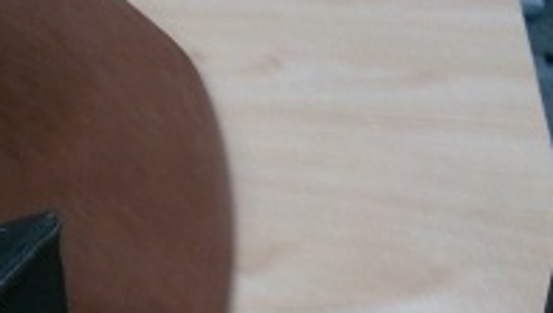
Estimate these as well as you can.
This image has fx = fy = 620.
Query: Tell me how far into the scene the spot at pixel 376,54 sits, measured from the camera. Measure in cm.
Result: Approximately 27.5 centimeters.
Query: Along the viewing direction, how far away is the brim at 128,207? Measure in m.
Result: 0.200 meters or so.
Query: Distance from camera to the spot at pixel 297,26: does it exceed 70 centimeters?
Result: No.
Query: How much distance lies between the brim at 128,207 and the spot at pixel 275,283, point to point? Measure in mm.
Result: Looks like 55 millimeters.
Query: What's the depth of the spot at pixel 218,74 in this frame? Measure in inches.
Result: That's 10.4 inches.
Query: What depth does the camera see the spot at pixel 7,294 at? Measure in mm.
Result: Close to 72 millimeters.
